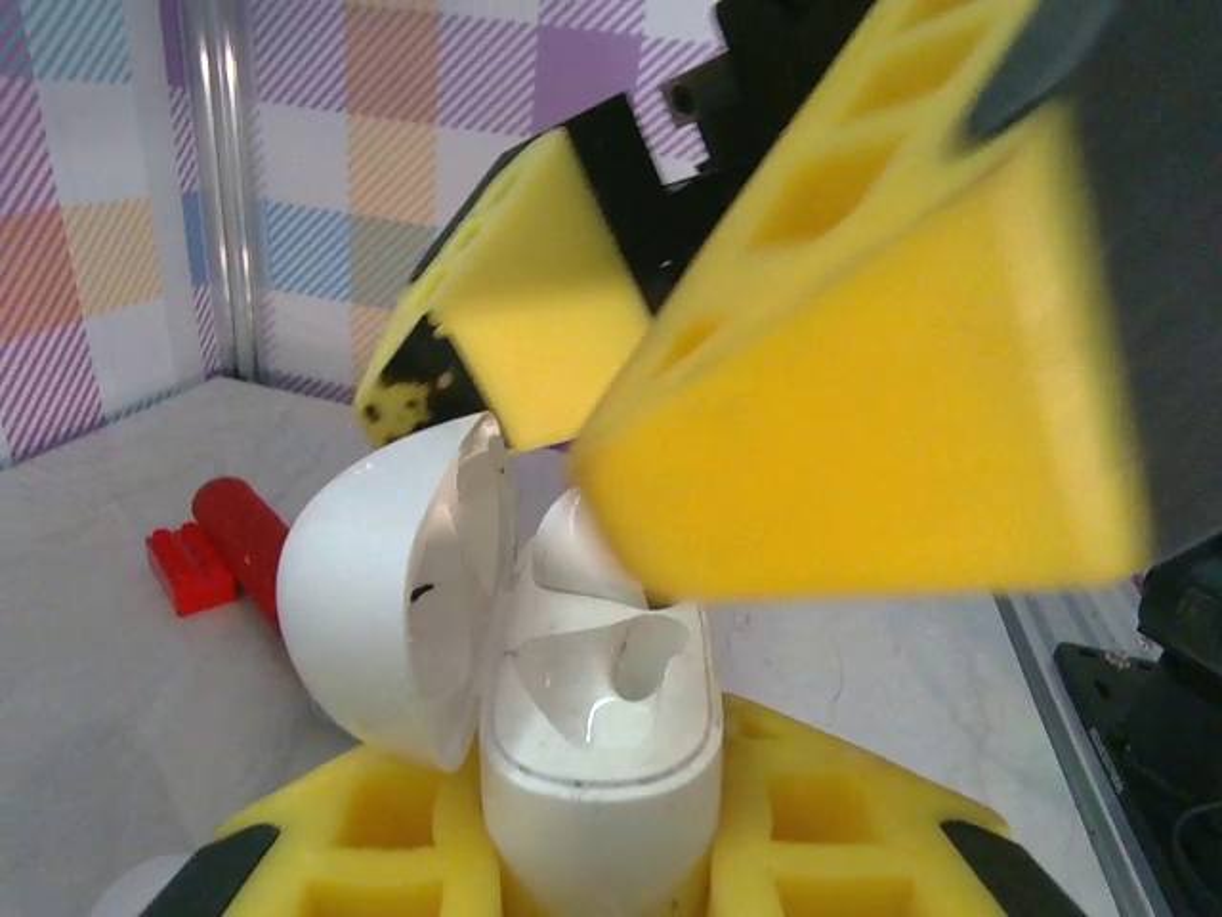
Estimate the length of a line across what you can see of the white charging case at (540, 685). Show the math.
True size ≈ 4.2 cm
Edge pixels: (326, 490), (710, 840)
Apparent size = sqrt((710 - 326)^2 + (840 - 490)^2) = 520 px
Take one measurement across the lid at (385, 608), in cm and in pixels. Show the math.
True size ≈ 2.9 cm
Edge pixels: (355, 736), (427, 431)
Apparent size = sqrt((427 - 355)^2 + (736 - 431)^2) = 313 px
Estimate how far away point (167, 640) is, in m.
0.401
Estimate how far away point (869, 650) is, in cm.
46.6
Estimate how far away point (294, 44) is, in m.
0.663
